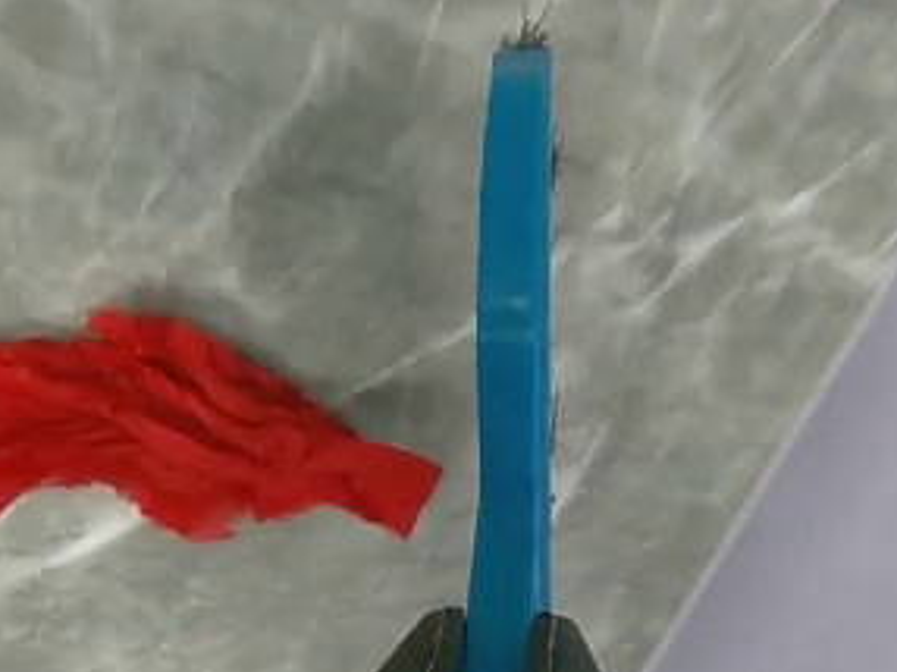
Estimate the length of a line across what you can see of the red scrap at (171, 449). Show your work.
True span ≈ 4.1 cm
Endpoints: (166, 527), (180, 320)
Apparent span = √((180 − 166)² + (527 − 320)²) = 207 px
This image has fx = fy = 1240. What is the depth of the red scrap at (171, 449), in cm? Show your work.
Depth = focal length × true span / apparent span = 1240 × 4.1 / 207 = 24.6 cm
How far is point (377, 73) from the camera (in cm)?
22.8
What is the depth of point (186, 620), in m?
0.260
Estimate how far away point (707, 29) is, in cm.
26.0
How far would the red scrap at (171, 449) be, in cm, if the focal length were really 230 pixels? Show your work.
Depth = focal length × true span / apparent span = 230 × 4.1 / 207 = 4.6 cm
